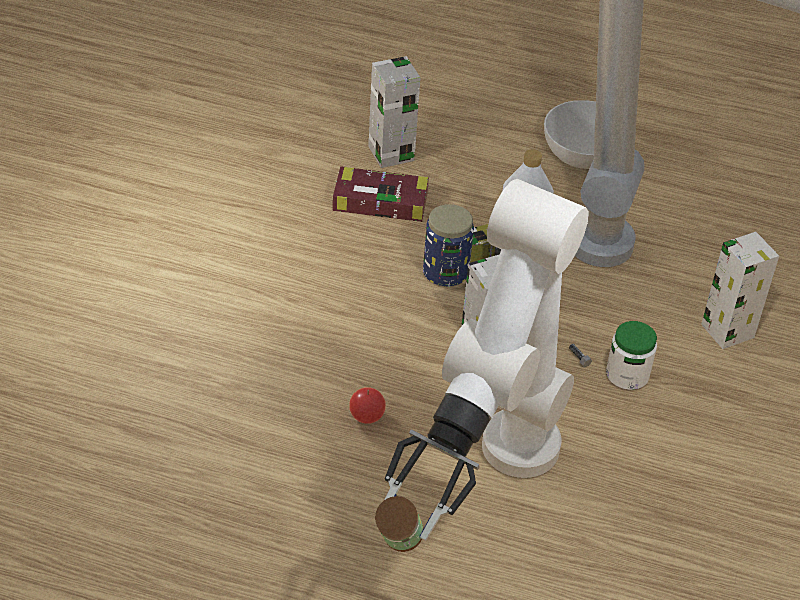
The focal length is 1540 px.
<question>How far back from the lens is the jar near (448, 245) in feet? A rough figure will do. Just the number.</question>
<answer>9</answer>
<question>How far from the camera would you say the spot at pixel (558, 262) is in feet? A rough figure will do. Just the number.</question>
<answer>7</answer>
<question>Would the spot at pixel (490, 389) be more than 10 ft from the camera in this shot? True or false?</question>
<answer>False</answer>
